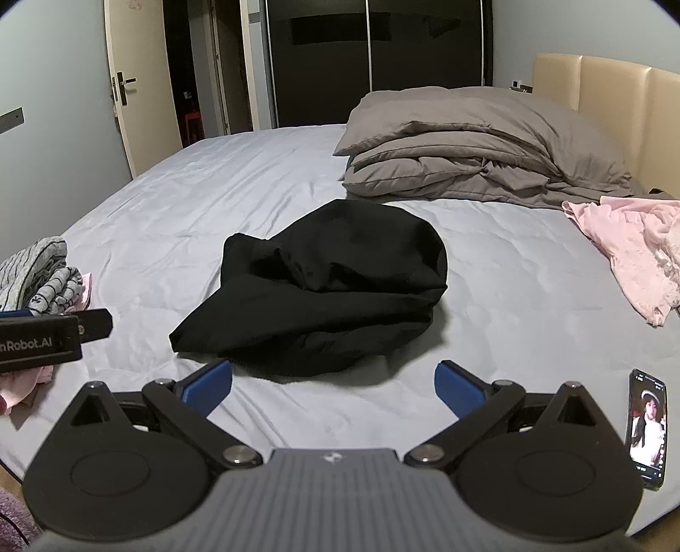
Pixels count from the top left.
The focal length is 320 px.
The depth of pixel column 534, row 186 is 65.2 cm.
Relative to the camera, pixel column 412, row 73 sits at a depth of 199.4 cm.
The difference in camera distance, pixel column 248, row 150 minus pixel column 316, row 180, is 35.6 cm.
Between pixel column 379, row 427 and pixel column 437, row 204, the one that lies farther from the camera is pixel column 437, row 204.
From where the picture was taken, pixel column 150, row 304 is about 42.4 cm away.
